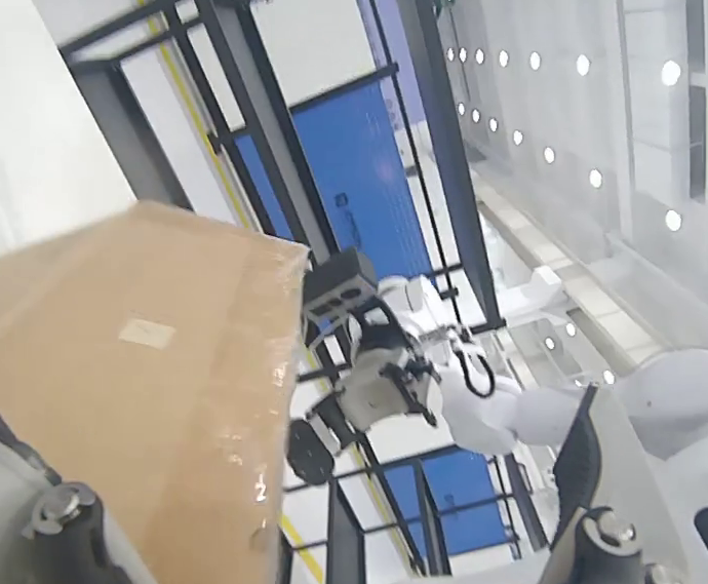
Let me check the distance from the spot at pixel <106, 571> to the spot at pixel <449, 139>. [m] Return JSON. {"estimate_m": 0.99}
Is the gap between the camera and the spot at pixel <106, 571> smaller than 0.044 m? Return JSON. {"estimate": false}
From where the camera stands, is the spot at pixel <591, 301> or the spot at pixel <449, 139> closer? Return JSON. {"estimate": "spot at pixel <449, 139>"}
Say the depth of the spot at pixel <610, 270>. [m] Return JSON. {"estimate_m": 5.41}
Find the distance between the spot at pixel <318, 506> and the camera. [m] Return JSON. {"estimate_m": 2.63}
